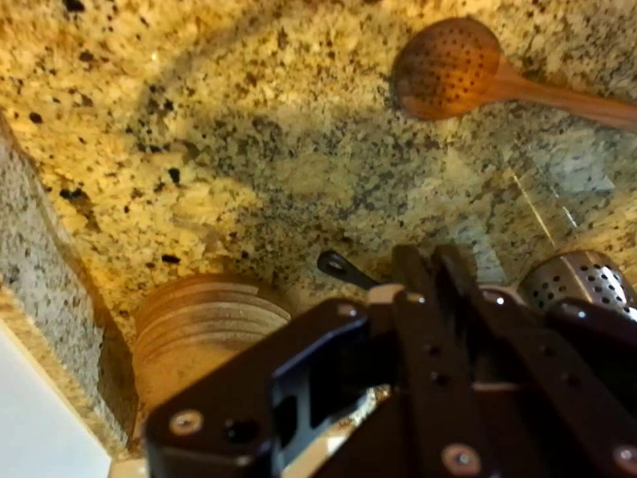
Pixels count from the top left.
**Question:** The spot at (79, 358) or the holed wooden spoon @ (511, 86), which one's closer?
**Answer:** holed wooden spoon @ (511, 86)

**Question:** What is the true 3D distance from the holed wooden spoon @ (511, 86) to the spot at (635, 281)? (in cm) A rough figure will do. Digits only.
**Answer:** 38

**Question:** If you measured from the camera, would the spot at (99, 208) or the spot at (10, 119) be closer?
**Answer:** spot at (10, 119)

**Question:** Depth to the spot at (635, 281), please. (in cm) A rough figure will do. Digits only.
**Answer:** 61

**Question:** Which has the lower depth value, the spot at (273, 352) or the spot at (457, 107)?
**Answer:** spot at (273, 352)

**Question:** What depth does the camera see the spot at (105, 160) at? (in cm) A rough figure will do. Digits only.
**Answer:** 42

